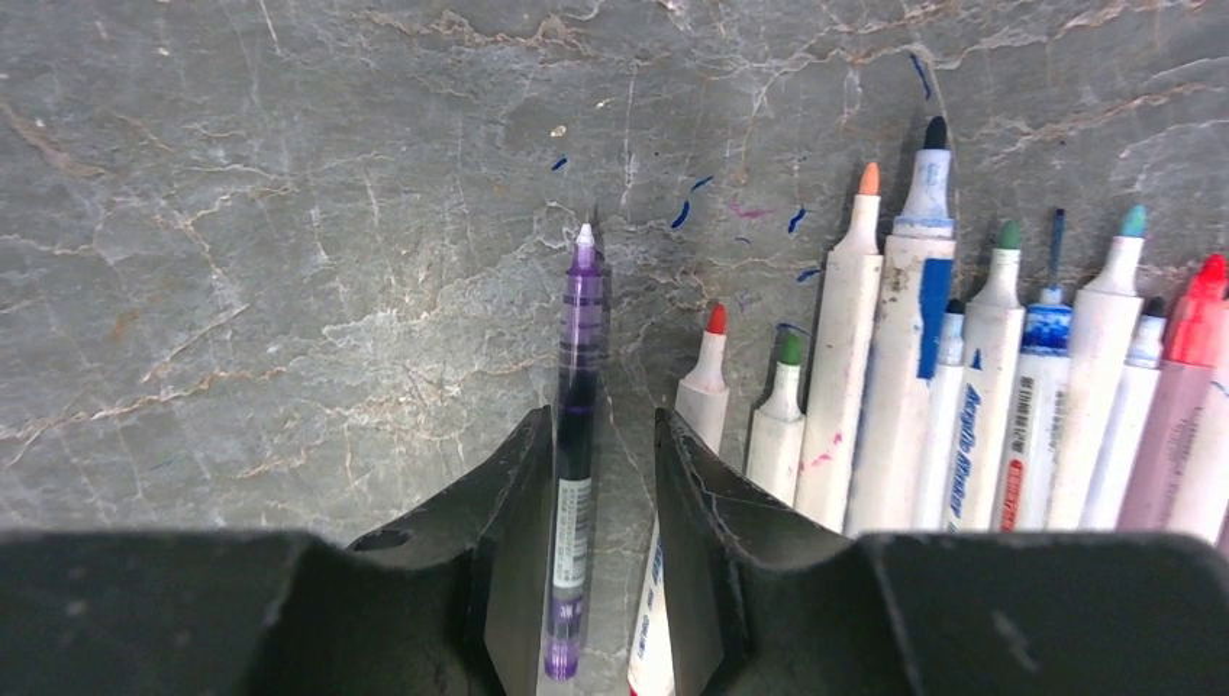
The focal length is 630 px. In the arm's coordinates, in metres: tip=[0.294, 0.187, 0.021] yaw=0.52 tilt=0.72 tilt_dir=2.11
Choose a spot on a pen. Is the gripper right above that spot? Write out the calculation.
Pen: at (855, 260)
Spot straight below the gripper: (606, 408)
Gap right in the image ≈ 0.056 m
Gap up in the image ≈ 0.038 m
Image right, in the arm's axes = (cos(yaw), sin(yaw)) = (cos(0.52), sin(0.52)) = (0.868, 0.497)
Image up, in the arm's axes = (-sin(yaw), cos(yaw)) = (-0.497, 0.868)
Move = gap right · image right + gap up · image up = 0.056 · (0.868, 0.497) + 0.038 · (-0.497, 0.868) = (0.030, 0.061) m
Goal = tip + move = (0.294, 0.187) + (0.030, 0.061) = (0.324, 0.248) m
Length of the move = √(0.030² + 0.061²) = 0.068 m
Lined up (within 0.02 m)? 0.068 ≥ 0.02, so no
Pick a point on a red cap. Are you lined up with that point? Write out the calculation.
Red cap: at (1192, 348)
Spot straight below the gripper: (606, 408)
Gap right in the image ≈ 0.140 m
Gap up in the image ≈ 0.018 m
Image right, in the arm's axes = (cos(yaw), sin(yaw)) = (cos(0.52), sin(0.52)) = (0.868, 0.497)
Image up, in the arm's axes = (-sin(yaw), cos(yaw)) = (-0.497, 0.868)
Move = gap right · image right + gap up · image up = 0.140 · (0.868, 0.497) + 0.018 · (-0.497, 0.868) = (0.113, 0.085) m
Goal = tip + move = (0.294, 0.187) + (0.113, 0.085) = (0.407, 0.272) m
Length of the move = √(0.113² + 0.085²) = 0.141 m
Lined up (within 0.02 m)? 0.141 ≥ 0.02, so no
